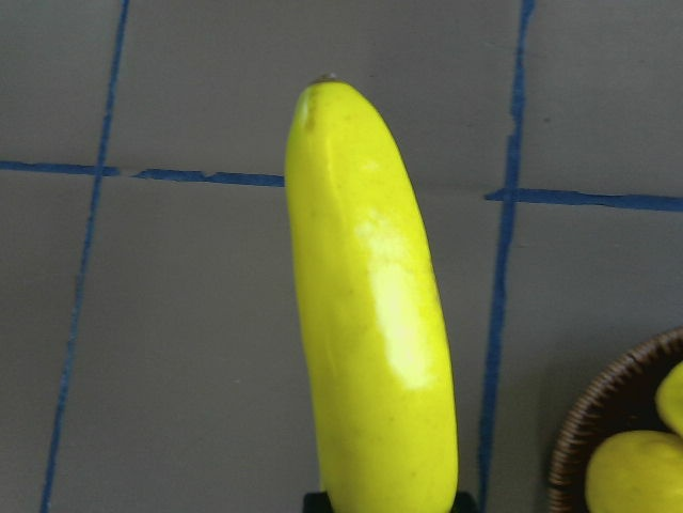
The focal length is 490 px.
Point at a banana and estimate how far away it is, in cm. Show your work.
Location: (370, 317)
Edges: (299, 306), (437, 287)
Apparent size = √((437 − 299)² + (306 − 287)²) = 139 px
Real size ≈ 3.9 cm
Depth = focal length × real size / apparent size = 490 × 3.9 / 139 = 13.7 cm
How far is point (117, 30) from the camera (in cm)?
51.7
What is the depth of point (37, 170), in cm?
53.2
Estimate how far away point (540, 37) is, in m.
0.375
